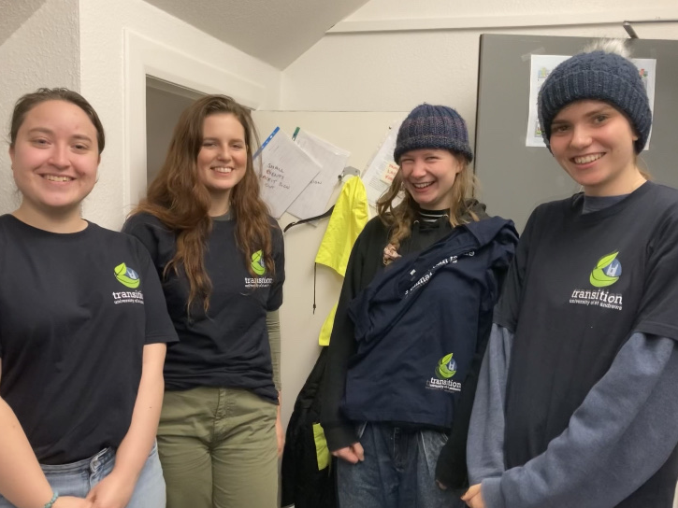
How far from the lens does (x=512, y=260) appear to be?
3.74 feet

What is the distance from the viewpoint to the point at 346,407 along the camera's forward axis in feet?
4.06

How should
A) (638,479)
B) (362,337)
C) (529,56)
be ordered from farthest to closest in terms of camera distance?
1. (529,56)
2. (362,337)
3. (638,479)

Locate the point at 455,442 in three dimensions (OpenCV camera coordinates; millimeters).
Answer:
(237, 383, 1082)

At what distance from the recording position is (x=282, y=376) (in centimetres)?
228

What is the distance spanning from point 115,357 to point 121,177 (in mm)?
618

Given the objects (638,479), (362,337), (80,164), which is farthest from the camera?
(362,337)

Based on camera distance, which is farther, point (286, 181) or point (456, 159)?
point (286, 181)

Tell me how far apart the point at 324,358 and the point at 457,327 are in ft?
3.55

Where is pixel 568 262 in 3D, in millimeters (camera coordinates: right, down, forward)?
(404, 16, 940)

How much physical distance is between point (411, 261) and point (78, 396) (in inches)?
29.3

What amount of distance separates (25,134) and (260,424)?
889 mm

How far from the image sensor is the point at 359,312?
1286 millimetres

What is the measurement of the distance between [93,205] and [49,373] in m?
0.55

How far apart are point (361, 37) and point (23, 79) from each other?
1507 mm

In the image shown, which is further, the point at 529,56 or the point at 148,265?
the point at 529,56

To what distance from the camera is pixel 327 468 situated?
1.97 meters

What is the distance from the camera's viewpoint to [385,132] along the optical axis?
86.0 inches

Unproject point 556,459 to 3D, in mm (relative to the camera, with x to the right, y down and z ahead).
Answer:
(345, 327, 845)

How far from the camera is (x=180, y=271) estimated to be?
134 cm

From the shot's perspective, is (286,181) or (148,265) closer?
(148,265)

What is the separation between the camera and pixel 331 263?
2205mm

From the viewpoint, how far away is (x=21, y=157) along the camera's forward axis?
3.35 feet
